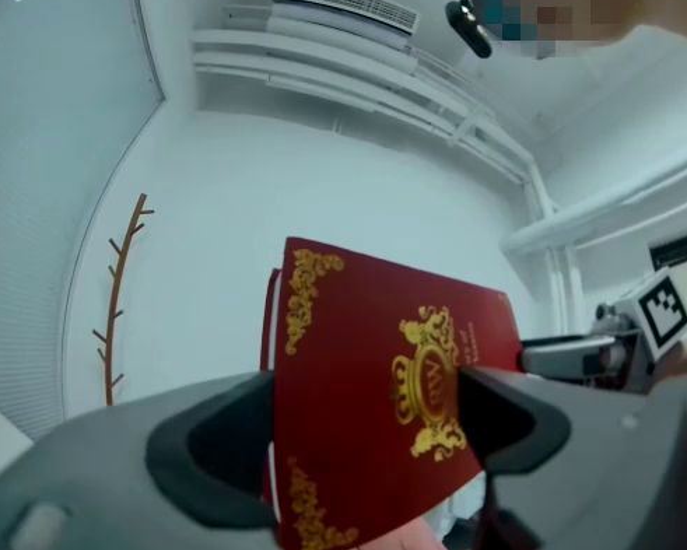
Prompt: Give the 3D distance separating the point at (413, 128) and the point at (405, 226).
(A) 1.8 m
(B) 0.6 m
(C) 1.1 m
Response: (C)

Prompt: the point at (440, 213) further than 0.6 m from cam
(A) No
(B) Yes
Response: (B)

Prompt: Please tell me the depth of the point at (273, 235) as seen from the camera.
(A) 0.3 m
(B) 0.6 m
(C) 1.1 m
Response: (C)

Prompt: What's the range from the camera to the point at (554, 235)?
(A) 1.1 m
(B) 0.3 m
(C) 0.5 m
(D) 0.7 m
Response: (A)

